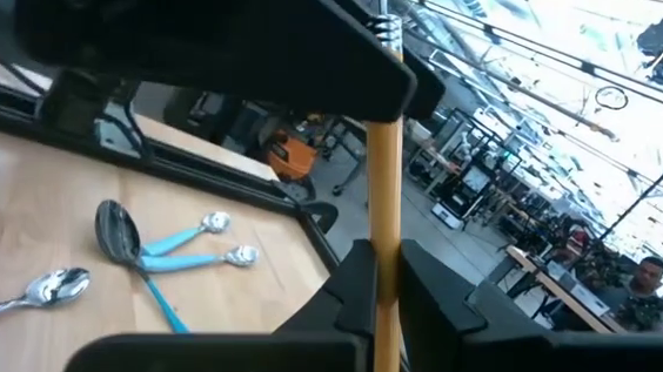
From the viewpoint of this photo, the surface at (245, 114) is 2.858 m away.
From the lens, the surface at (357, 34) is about 0.075 m away.
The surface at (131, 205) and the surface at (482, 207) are 4.675 m apart.
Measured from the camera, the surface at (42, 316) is 0.274 m away.
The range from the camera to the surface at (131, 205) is 0.432 m.
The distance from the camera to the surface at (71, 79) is 0.424 m.
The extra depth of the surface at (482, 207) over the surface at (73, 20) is 4.528 m.
